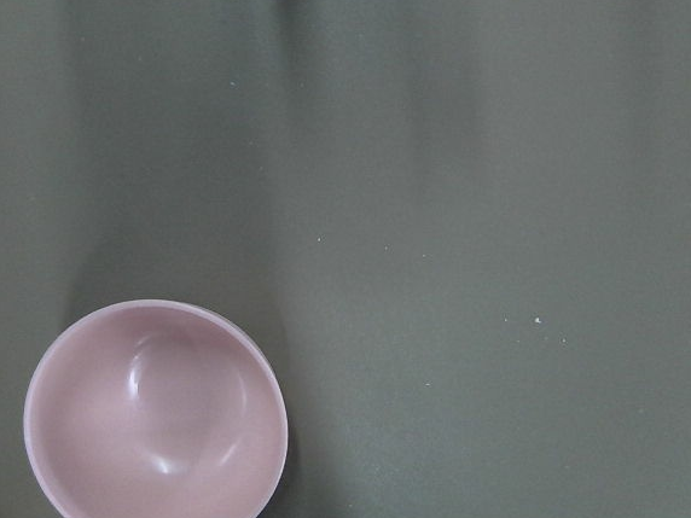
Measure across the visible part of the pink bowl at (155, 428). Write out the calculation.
Actual span ≈ 13.4 cm
Edges: (24, 422), (285, 422)
Span in pixels = 285 - 24 = 261 px
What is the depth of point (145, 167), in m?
0.33
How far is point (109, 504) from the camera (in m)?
0.31
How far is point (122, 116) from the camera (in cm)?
32.4
